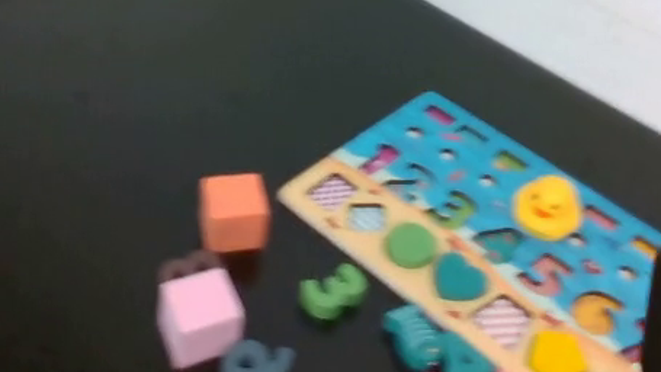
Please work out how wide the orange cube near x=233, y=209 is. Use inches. 1.8
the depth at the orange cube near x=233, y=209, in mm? 566
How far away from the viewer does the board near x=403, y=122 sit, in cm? 70.9
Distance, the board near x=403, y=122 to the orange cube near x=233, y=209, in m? 0.191
